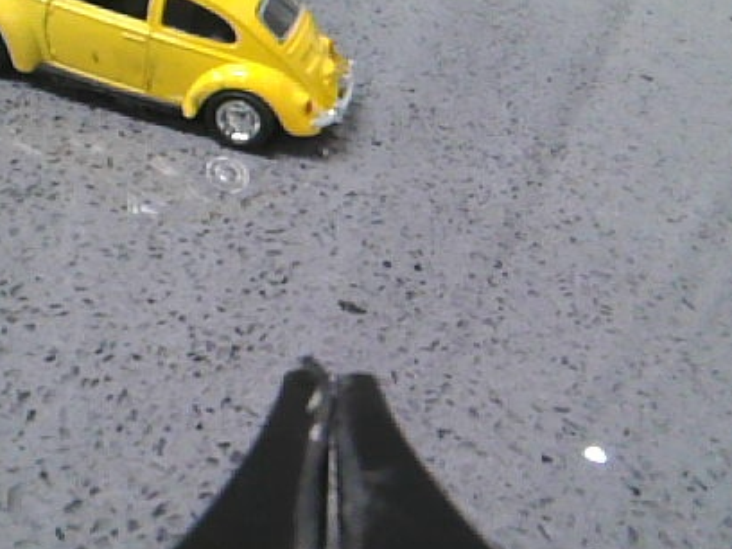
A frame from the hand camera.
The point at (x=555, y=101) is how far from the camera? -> 28.6 cm
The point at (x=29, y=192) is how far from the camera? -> 19.3 cm
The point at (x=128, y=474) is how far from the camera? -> 15.0 cm
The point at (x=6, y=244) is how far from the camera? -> 18.0 cm
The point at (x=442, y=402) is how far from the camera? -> 17.9 cm
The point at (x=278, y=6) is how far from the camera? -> 21.8 cm
